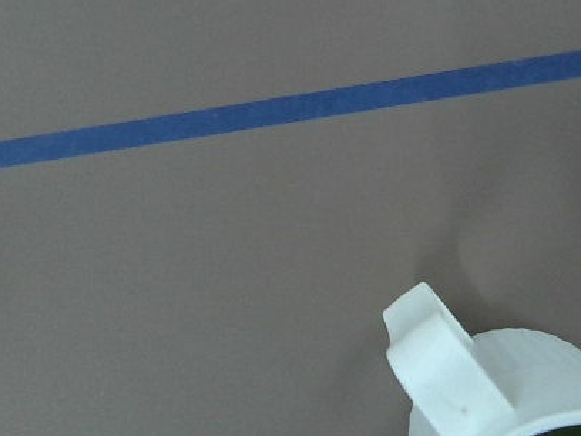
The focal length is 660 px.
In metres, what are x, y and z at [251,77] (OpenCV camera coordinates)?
(-0.015, -0.052, 0.247)

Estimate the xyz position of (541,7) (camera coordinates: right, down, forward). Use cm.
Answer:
(9.2, -7.7, 23.3)

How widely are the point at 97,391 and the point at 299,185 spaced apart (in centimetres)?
10.9

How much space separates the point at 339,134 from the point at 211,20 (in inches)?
2.53

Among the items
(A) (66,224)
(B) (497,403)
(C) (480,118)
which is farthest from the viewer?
(A) (66,224)

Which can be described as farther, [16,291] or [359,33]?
[16,291]

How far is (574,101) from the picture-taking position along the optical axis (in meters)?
0.23

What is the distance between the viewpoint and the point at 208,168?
0.824 ft

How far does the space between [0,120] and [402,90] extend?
0.500 feet

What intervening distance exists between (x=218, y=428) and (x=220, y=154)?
10.3 cm

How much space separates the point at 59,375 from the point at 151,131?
0.325 feet

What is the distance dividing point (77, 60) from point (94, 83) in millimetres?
11

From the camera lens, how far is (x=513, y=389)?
0.561 feet

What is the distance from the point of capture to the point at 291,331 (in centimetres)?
25.1

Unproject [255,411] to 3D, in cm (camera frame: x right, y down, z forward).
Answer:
(-1.3, 7.2, 25.5)

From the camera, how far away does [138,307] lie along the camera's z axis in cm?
25.7

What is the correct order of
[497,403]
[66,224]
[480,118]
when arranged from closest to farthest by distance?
1. [497,403]
2. [480,118]
3. [66,224]

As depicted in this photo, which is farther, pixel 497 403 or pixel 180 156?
pixel 180 156

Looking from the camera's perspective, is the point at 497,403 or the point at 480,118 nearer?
the point at 497,403

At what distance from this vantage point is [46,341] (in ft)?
0.86

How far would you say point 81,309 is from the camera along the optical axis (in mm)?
260

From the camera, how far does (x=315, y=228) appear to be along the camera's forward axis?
248 millimetres

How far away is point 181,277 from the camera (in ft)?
0.84
